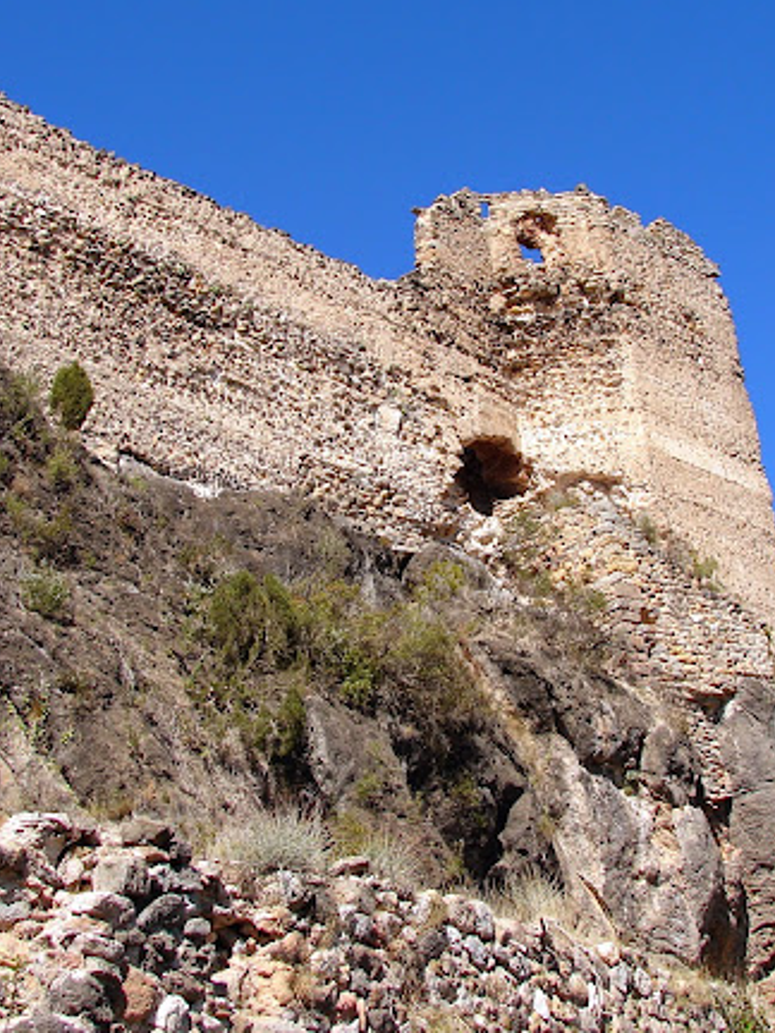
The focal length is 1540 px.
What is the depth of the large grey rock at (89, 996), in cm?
613.7
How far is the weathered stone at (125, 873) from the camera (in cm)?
685.2
